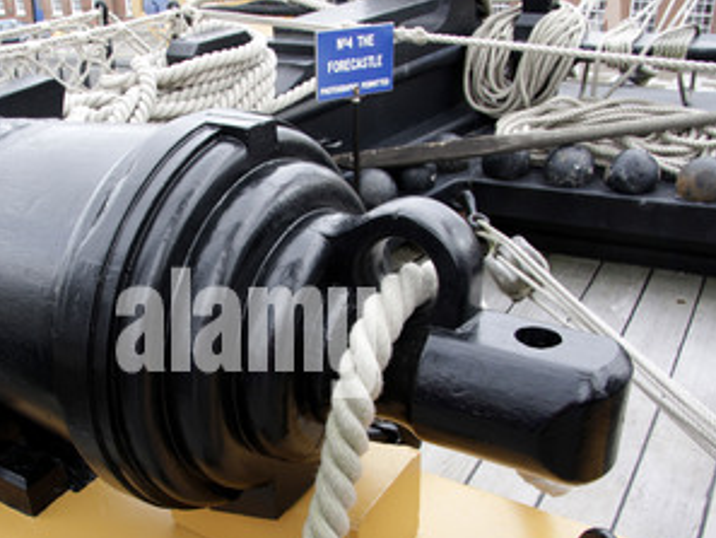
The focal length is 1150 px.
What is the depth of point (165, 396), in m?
1.395
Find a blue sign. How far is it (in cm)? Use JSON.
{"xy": [355, 61], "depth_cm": 270.8}
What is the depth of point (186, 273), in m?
1.366
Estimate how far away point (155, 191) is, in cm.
139.4
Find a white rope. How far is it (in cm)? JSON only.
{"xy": [336, 481], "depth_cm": 129.2}
